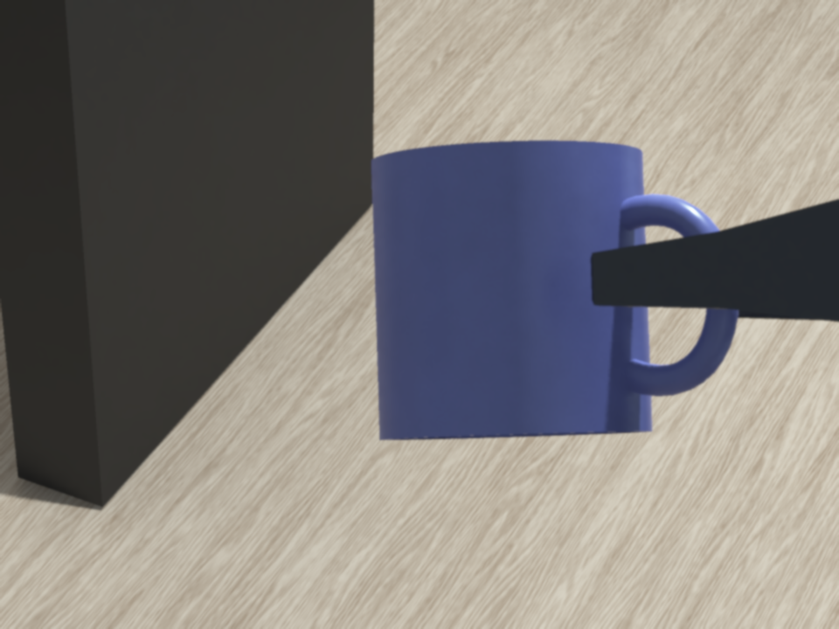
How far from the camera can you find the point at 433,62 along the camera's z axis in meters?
2.611

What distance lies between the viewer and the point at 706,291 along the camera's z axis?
77.3 centimetres

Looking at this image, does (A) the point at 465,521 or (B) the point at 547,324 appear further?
(A) the point at 465,521

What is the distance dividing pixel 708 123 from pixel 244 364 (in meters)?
0.565

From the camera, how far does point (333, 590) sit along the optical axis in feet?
6.586

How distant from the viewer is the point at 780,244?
761 millimetres

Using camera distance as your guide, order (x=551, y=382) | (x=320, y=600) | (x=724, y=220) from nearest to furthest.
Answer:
(x=551, y=382) < (x=320, y=600) < (x=724, y=220)

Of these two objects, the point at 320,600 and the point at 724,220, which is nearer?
the point at 320,600

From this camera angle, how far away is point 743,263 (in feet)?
2.517

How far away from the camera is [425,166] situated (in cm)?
83.0

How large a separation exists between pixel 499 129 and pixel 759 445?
500 millimetres

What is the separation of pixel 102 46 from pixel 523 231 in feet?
3.572

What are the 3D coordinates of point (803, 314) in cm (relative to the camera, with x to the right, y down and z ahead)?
(10.9, 0.0, 75.6)

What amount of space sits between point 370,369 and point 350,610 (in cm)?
29.0

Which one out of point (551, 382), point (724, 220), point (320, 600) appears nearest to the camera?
point (551, 382)

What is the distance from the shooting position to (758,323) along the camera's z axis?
2281 mm

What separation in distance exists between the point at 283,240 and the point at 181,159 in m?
0.237

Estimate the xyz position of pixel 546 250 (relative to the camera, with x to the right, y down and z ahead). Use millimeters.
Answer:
(39, -20, 821)

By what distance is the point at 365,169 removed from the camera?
2371 millimetres

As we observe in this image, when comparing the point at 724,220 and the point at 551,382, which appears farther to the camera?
the point at 724,220

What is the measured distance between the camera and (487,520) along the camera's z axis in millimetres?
2074

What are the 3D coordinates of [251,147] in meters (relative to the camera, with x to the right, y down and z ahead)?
(-0.135, -0.134, 2.138)

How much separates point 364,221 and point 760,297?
1.638 metres
